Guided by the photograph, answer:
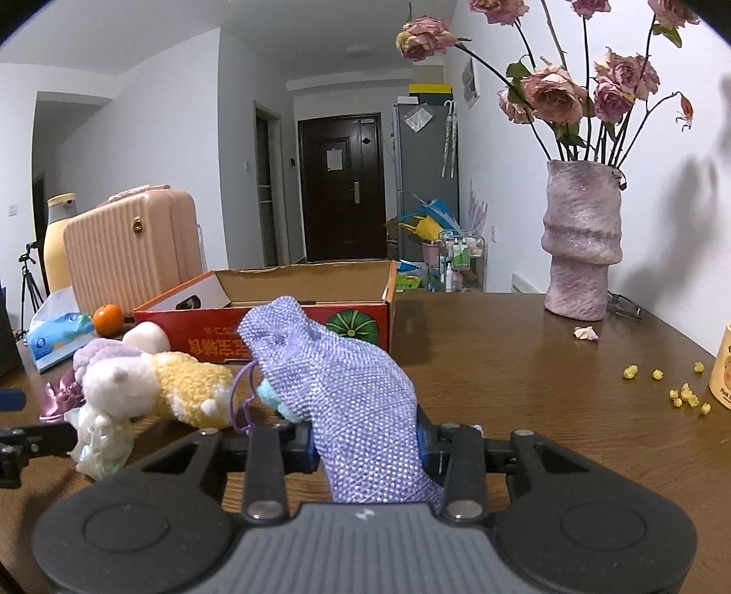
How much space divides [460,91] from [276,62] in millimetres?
2336

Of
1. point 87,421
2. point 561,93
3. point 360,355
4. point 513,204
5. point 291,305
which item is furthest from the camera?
point 513,204

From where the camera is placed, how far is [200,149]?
2.322 meters

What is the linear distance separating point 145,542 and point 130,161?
359.7 centimetres

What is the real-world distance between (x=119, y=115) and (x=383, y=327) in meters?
3.724

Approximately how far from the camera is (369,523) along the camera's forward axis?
53 mm

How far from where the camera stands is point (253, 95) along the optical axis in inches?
109.23

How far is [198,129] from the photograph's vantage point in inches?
88.72

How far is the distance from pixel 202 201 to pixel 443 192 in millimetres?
2076

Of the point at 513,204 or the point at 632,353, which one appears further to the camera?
the point at 513,204

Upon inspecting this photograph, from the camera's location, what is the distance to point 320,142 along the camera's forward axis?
4.198 m

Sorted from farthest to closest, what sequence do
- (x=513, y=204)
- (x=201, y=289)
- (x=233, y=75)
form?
(x=233, y=75), (x=513, y=204), (x=201, y=289)

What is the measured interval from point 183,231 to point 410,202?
254.3 cm

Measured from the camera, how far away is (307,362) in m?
0.125

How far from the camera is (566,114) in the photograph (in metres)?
0.261

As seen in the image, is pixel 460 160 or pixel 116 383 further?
pixel 460 160

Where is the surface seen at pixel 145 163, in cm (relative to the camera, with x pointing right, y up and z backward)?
(-203.2, 153.1, -236.5)

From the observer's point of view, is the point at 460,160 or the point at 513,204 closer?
the point at 513,204

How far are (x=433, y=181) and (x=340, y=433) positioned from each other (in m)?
2.994

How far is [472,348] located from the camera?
1.261 ft

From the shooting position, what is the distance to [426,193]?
2.769m

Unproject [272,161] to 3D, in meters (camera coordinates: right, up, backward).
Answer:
(-1.136, 2.043, -3.669)

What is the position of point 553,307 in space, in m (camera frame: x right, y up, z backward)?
(0.291, 0.035, -0.474)
